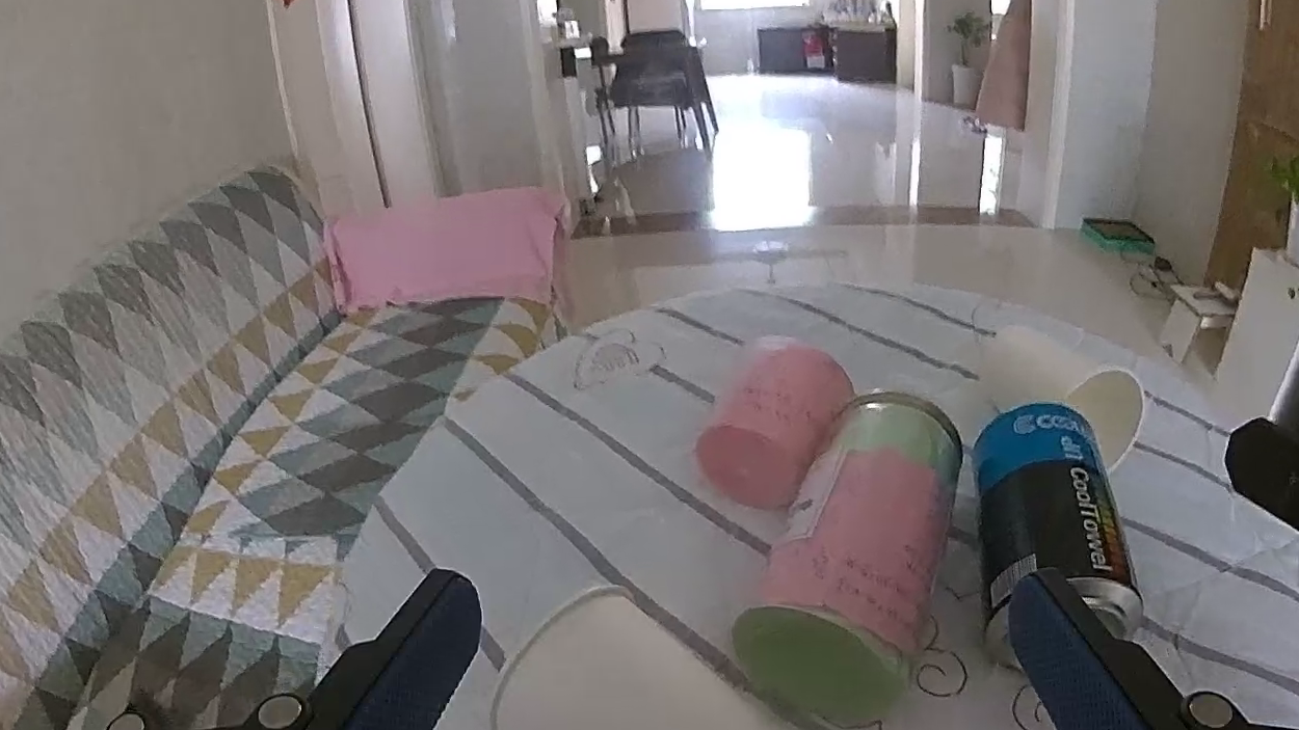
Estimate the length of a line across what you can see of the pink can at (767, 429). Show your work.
True span ≈ 8.5 cm
Edge pixels: (728, 497), (816, 348)
Span in pixels = √((816 − 728)² + (497 − 348)²) = 173 px
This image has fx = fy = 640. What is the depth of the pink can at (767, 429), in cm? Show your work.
Depth = focal length × true span / span in pixels = 640 × 8.5 / 173 = 31.4 cm
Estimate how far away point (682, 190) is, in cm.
324.8
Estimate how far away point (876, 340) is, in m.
0.432
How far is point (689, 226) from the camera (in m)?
2.847
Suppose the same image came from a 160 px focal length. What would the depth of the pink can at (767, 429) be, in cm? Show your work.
Depth = focal length × true span / span in pixels = 160 × 8.5 / 173 = 7.9 cm
